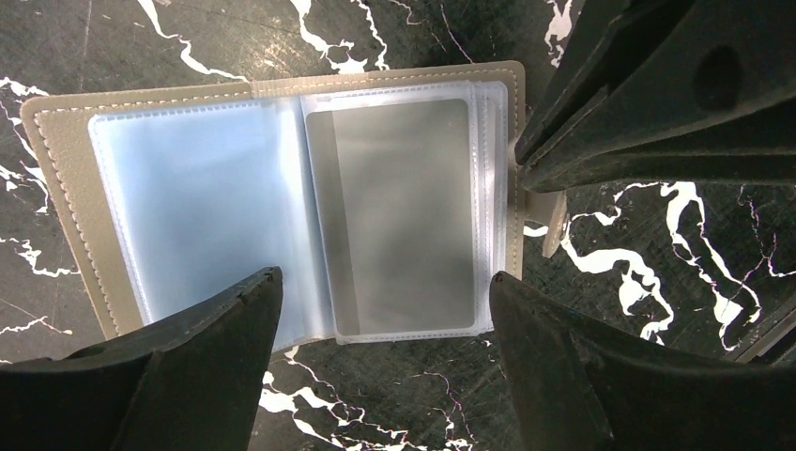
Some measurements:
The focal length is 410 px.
How far is the card holder at (335, 182) from the end effector fingertips?
A) 4 cm
B) 8 cm
A
